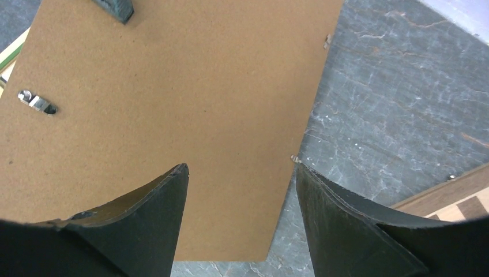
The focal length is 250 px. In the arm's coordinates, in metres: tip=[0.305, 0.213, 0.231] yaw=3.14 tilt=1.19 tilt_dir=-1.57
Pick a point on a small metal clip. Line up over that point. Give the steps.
Small metal clip: at (38, 103)
Where the gripper would land: (244, 192)
Gap right in the picture ~ -0.138 m
Gap up in the picture ~ 0.046 m
Picture right, in the arm's axes = (cos(yaw), sin(yaw)) = (cos(3.14), sin(3.14)) = (-1.000, 0.002)
Picture up, in the arm's axes = (-sin(yaw), cos(yaw)) = (-0.002, -1.000)
Move = gap right * picture right + gap up * picture up = -0.138 * (-1.000, 0.002) + 0.046 * (-0.002, -1.000) = (0.138, -0.046) m
New position = tip + move = (0.305, 0.213) + (0.138, -0.046) = (0.443, 0.167) m
Length of the move = sqrt(0.138**2 + (-0.046)**2) = 0.145 m
Already lined up (within 0.02 m)? 0.145 >= 0.02, so no
